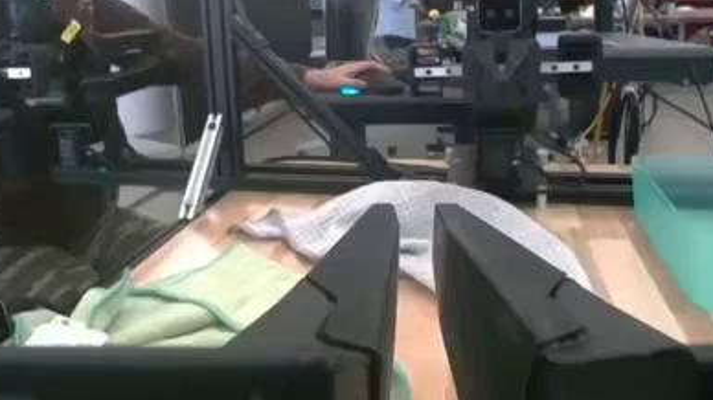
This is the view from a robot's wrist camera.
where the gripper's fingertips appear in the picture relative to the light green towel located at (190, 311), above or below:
Above.
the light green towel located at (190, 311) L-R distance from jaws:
Left 15.2 centimetres.
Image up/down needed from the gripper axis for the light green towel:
Down.
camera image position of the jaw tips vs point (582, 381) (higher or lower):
Higher.
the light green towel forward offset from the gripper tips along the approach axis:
31.2 centimetres.
